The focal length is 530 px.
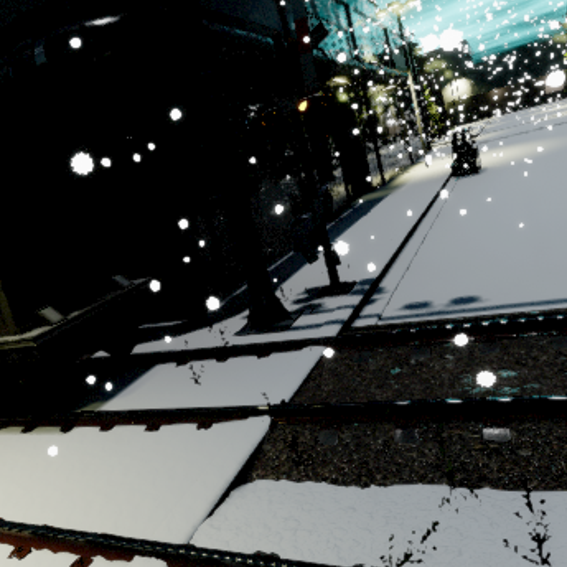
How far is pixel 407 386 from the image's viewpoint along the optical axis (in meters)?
6.52

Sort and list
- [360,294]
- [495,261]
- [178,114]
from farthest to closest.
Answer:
[495,261] → [360,294] → [178,114]

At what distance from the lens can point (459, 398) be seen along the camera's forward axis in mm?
6007

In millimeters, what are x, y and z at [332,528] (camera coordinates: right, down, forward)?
(368, 1974, 4352)

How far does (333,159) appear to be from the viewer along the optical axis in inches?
923

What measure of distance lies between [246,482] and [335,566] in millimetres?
1917

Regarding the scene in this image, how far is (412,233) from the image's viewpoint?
626 inches

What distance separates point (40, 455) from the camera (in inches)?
264

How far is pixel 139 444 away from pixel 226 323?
449cm

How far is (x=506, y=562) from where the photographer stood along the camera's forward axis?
369 centimetres

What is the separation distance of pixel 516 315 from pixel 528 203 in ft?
31.5

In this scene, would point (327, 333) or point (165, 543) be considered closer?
point (165, 543)

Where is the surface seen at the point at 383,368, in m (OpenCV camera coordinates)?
(1.27, 1.12, 7.15)

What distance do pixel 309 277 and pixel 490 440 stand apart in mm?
7995

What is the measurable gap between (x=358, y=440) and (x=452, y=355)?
2176 millimetres

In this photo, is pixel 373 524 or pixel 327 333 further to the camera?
pixel 327 333

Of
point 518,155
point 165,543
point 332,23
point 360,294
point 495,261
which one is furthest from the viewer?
point 518,155

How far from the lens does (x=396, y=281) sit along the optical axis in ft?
37.6

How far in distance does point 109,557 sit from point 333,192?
18929mm

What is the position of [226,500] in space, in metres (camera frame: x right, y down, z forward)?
(-0.57, 2.08, 5.07)

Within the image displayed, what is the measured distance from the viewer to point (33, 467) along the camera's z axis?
21.0 ft

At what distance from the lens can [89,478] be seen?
583cm

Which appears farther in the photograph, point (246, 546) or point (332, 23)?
point (332, 23)
